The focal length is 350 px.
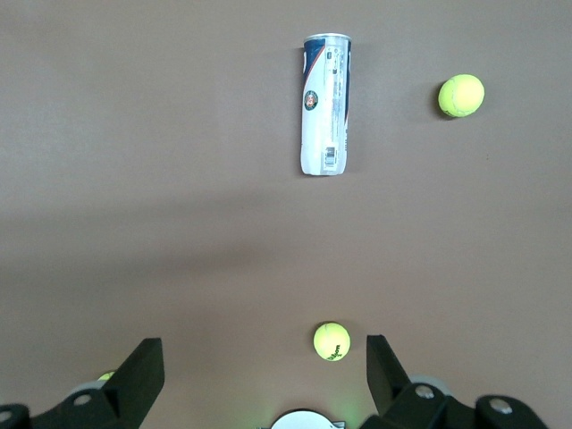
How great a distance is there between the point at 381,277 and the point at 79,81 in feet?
2.089

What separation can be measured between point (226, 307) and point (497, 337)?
1.784 feet

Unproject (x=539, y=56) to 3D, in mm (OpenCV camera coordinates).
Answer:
(419, -266, 572)

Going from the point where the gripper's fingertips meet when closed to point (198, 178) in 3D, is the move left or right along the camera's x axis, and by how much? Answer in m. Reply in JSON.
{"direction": "left", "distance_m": 0.148}

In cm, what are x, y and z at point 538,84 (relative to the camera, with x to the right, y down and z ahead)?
(42.5, -22.4, 58.2)

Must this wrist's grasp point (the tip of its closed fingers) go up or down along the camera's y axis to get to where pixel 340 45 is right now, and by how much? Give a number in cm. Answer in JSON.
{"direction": "up", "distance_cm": 31.6}

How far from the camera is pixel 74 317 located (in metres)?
0.674

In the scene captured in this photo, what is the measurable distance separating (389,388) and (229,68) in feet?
1.861

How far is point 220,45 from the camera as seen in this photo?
56.7 cm

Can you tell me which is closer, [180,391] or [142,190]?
[142,190]

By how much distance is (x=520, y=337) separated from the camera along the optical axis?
688mm

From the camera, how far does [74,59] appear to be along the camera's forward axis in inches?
22.43

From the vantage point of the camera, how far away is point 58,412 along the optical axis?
99 millimetres

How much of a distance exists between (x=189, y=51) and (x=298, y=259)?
40.7 cm

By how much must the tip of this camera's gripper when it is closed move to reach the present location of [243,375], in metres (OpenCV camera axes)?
(-0.081, 0.268, 0.541)

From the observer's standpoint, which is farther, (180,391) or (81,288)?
(180,391)

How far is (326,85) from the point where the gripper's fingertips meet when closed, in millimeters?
452

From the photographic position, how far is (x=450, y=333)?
68.5cm

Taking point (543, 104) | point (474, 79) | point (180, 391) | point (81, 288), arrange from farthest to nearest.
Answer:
point (180, 391) > point (81, 288) > point (543, 104) > point (474, 79)

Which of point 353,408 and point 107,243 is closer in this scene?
point 107,243

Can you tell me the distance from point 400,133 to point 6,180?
70.5cm

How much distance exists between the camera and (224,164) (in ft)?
2.004

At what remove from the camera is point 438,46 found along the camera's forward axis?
22.40 inches

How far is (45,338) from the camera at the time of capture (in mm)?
682

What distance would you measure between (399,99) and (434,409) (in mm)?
574

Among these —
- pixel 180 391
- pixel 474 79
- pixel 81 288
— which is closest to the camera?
pixel 474 79

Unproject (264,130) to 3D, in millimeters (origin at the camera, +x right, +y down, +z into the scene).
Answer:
(-40, -147, 600)
